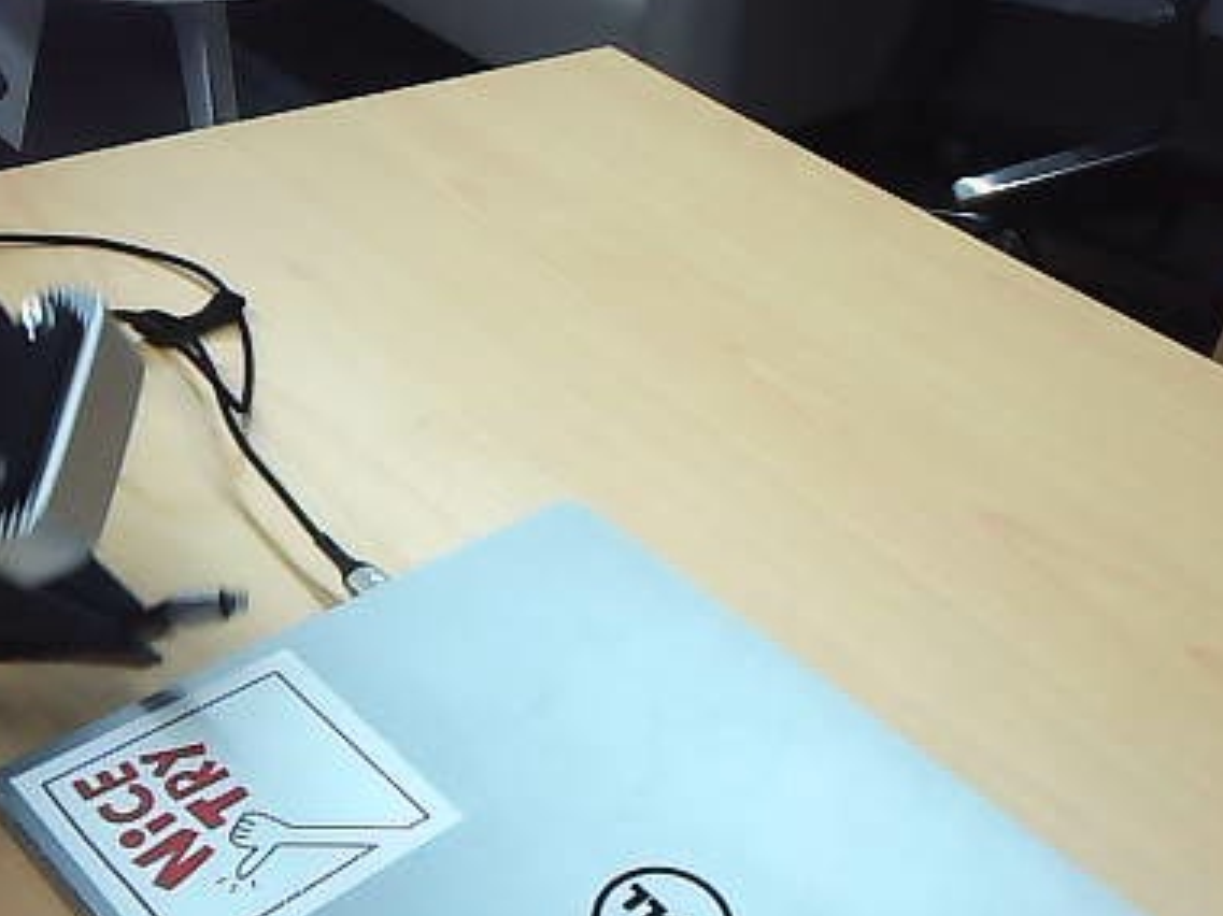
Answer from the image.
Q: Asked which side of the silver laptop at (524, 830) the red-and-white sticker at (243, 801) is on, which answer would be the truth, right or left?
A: Left
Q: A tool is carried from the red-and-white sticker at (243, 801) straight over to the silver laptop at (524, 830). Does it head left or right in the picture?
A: Right
